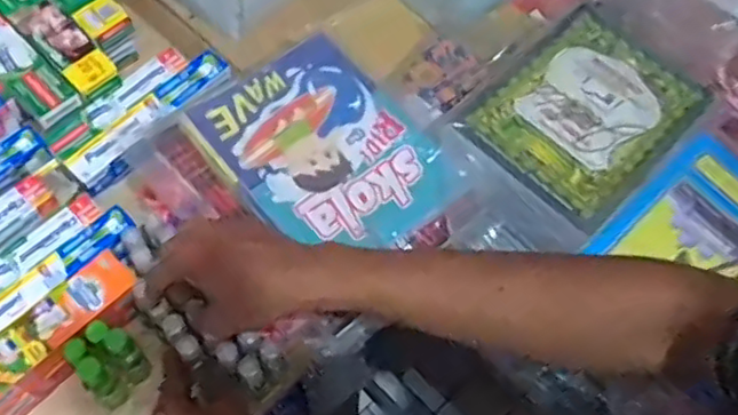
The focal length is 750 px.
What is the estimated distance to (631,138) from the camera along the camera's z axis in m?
0.657

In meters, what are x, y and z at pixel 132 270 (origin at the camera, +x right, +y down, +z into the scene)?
(-0.207, 0.055, 0.637)

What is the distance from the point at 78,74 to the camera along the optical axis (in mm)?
722

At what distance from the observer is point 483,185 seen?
2.063ft

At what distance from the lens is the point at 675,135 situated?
685 millimetres

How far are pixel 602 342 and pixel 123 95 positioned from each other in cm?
51.0

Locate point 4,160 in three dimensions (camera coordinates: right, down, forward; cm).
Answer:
(-33.2, -4.3, 65.6)

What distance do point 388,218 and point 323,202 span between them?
0.055 metres

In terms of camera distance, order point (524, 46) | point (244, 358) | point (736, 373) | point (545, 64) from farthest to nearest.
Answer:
point (524, 46) > point (545, 64) > point (244, 358) > point (736, 373)

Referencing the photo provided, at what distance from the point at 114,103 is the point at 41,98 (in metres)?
0.069

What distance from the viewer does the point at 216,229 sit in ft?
1.815

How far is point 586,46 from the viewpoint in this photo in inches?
27.61

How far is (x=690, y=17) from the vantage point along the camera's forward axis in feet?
2.342

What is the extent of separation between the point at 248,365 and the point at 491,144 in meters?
0.274

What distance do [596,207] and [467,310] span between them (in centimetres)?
19.2

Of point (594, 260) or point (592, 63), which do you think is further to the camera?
point (592, 63)

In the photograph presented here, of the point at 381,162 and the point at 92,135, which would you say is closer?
the point at 381,162

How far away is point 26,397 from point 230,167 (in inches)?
10.27

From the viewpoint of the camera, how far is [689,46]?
2.431 feet

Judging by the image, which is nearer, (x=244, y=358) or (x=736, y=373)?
(x=736, y=373)

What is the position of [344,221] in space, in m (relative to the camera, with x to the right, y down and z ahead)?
(-0.020, 0.011, 0.612)

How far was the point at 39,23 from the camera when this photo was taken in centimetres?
74.4

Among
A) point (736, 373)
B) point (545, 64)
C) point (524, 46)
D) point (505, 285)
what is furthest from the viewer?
point (524, 46)
